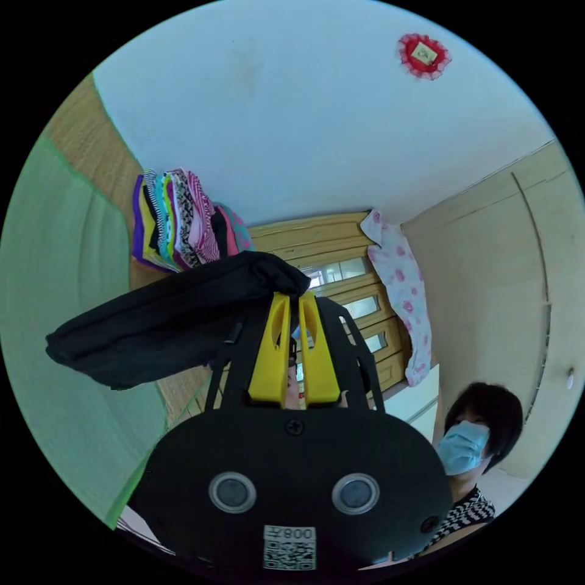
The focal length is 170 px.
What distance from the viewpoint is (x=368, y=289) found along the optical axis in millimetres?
1726

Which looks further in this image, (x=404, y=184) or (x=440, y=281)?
(x=440, y=281)

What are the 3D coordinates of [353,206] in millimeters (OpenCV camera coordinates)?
(607, -943, 1600)

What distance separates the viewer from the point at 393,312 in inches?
69.23

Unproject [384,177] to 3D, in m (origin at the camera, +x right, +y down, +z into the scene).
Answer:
(0.756, -1.006, 1.121)

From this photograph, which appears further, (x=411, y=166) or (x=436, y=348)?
(x=436, y=348)

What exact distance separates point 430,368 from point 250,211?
2.750 metres

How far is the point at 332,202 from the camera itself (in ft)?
4.779

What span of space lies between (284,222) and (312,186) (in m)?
0.502

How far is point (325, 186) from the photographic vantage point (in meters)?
1.180

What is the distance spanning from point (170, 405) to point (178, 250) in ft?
1.967

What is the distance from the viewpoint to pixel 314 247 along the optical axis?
1.608 m

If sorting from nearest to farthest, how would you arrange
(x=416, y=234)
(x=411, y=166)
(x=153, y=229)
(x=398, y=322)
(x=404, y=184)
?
(x=153, y=229), (x=411, y=166), (x=404, y=184), (x=398, y=322), (x=416, y=234)

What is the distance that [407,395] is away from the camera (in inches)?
63.08

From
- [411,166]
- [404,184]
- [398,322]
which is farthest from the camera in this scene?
[398,322]

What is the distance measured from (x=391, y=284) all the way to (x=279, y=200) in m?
1.373

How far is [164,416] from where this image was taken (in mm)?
400

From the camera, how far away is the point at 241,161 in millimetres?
744

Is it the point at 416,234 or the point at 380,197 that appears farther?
the point at 416,234

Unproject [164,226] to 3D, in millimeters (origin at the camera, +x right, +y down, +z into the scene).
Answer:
(-495, -259, 498)

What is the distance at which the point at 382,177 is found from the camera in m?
1.127

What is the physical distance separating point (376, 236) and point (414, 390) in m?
1.911

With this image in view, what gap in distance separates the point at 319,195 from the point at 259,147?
74.1 cm
